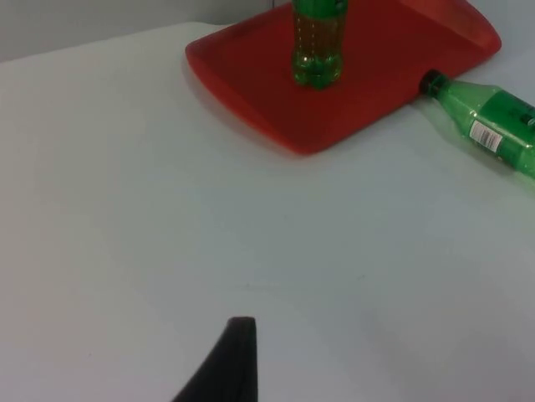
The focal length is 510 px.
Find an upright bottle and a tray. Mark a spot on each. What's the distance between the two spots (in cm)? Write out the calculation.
Upright bottle: at (317, 50), depth ≈ 59.9 cm
Tray: at (252, 68), depth ≈ 66.3 cm
Gap in the image plane ≈ 7.8 cm
Depth gap = 66.3 - 59.9 = 6.4 cm
Straight-line distance = sqrt(gap in the image plane^2 + depth gap^2) = sqrt(7.8^2 + 6.4^2) = 10.1 cm
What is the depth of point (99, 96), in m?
0.634
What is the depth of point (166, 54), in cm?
69.2
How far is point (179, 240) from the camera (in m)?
0.491
